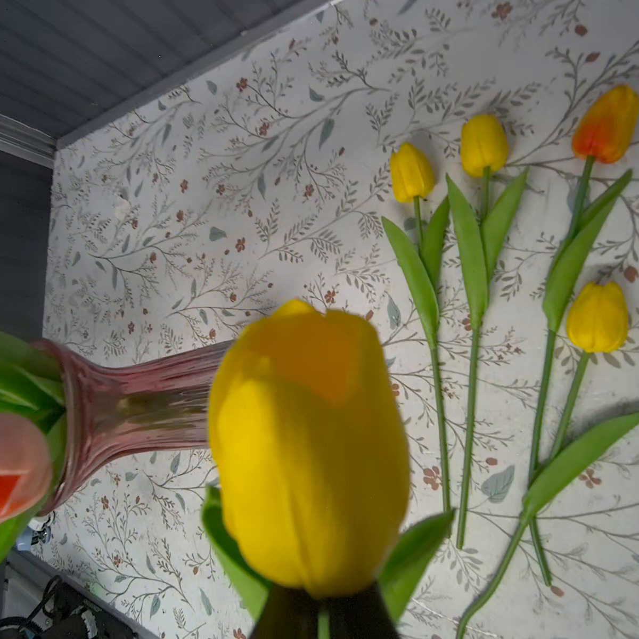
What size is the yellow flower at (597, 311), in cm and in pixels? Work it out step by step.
Actual span ~ 4.1 cm
Opposite edges: (597, 284), (598, 351)
Apparent span = sqrt((598 - 597)**2 + (351 - 284)**2) = 67 px
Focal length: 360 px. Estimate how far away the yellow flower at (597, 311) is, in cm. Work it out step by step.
Depth = focal length * actual span / apparent span = 360 * 4.1 / 67 = 22.0 cm
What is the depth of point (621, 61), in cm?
25.0
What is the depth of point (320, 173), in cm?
37.5
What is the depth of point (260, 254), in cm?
41.4
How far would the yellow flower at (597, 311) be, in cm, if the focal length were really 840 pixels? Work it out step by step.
Depth = focal length * actual span / apparent span = 840 * 4.1 / 67 = 51.4 cm
